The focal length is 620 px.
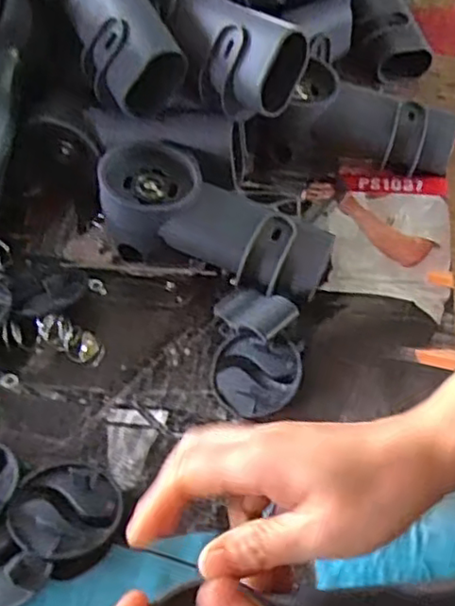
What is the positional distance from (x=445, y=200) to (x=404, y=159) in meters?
0.050

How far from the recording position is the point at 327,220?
1.643ft

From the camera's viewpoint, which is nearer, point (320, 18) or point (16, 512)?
point (16, 512)

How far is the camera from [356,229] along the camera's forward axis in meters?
0.488

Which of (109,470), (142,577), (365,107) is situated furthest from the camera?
(365,107)

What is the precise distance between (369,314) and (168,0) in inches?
10.43

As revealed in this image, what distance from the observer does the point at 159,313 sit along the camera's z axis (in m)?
0.439

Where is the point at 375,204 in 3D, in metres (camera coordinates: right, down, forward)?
(0.118, -0.076, 0.506)

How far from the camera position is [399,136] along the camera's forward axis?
20.28 inches

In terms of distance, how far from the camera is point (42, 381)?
40.1cm

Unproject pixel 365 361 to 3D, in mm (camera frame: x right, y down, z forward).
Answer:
(91, 39, 403)

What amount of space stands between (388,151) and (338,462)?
347 mm

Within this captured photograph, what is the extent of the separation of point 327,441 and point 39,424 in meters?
0.204

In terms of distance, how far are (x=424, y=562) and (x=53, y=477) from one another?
20.7 cm

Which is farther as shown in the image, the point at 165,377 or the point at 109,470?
the point at 165,377

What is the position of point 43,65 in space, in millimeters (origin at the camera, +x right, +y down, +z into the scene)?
(-131, -168, 501)

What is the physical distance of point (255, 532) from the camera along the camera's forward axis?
0.249 m

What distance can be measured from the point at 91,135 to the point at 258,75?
130mm

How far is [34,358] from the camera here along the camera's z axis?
41.2 cm

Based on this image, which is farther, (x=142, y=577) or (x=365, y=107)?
(x=365, y=107)

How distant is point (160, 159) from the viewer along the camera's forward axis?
0.464m

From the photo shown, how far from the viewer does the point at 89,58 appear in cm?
46.5

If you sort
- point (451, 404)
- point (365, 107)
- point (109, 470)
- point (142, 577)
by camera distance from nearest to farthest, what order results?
point (451, 404) → point (142, 577) → point (109, 470) → point (365, 107)
